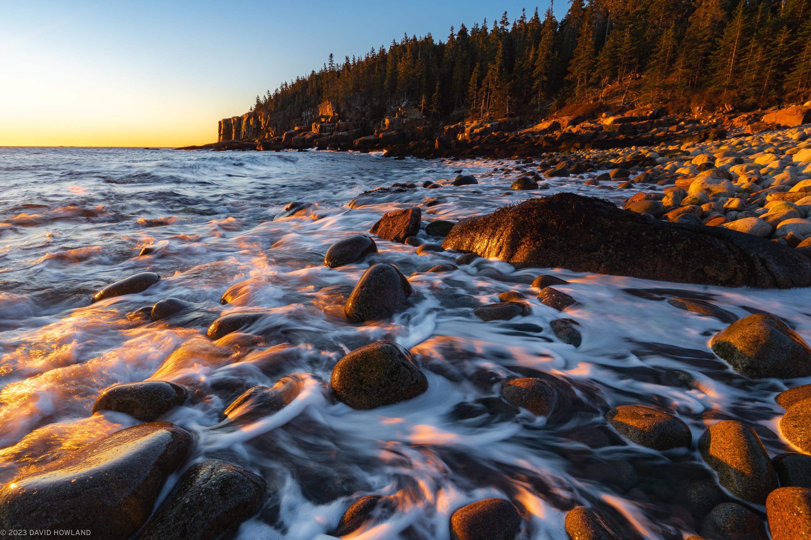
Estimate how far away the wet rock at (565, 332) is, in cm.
316.8
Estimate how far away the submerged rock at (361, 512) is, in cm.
166.5
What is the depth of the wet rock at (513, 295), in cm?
377.5
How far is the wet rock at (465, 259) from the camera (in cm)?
494.9
